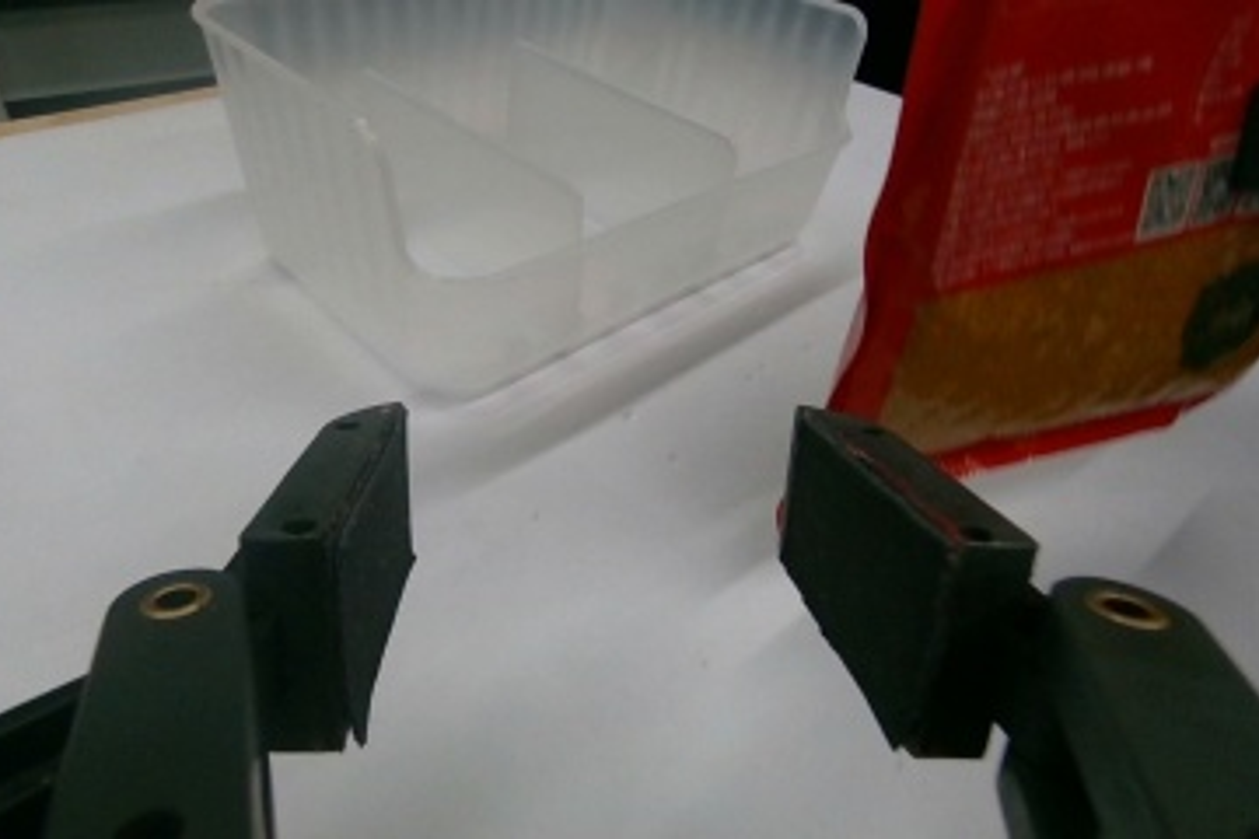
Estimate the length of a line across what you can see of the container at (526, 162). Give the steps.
Physical size ≈ 22.7 cm
Edge pixels: (253, 197), (816, 197)
Size in the image = 816 - 253 = 563 px
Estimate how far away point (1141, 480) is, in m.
0.25
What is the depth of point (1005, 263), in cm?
16.1
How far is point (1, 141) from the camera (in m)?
0.36
